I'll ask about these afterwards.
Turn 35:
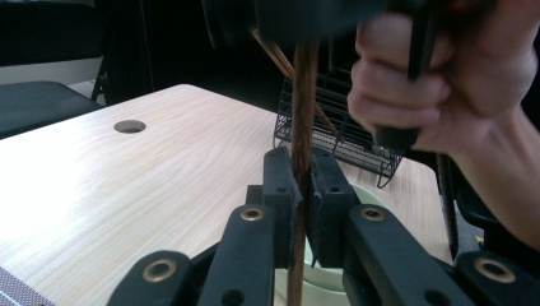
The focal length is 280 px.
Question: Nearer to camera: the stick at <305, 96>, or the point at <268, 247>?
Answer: the point at <268, 247>

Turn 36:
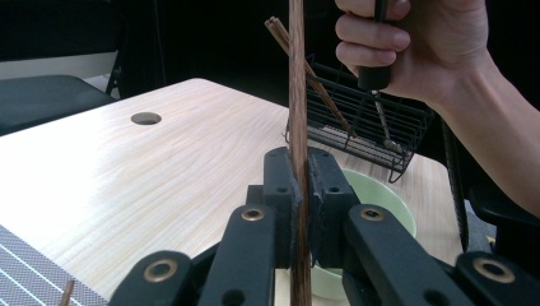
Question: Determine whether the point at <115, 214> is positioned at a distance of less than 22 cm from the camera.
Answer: no

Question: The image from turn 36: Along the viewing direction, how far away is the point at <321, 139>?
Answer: 50.6 cm

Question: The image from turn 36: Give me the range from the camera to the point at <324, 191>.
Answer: 7.8 cm

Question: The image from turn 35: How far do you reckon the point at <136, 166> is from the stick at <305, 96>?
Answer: 36.0 cm

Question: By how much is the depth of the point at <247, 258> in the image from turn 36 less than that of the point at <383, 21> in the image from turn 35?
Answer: 6.6 cm

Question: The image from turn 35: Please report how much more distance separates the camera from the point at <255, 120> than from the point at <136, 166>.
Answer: 20.1 cm

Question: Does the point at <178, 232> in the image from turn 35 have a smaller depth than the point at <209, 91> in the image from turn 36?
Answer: yes

